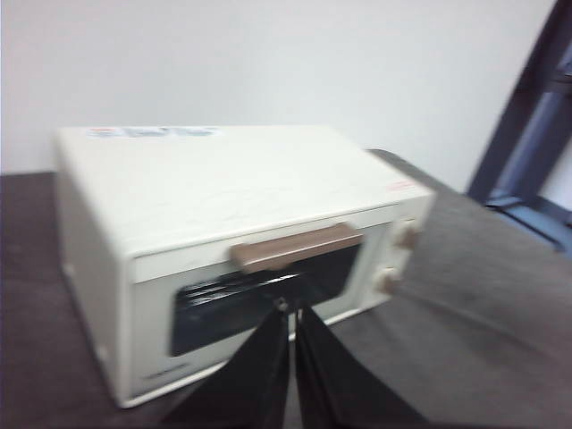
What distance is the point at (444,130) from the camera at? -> roughly 138.3 cm
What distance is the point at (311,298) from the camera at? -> roughly 46.5 cm
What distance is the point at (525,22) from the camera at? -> roughly 129.3 cm
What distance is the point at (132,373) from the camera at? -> roughly 34.9 cm
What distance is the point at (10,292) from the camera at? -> roughly 46.9 cm
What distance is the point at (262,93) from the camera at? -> roughly 85.1 cm
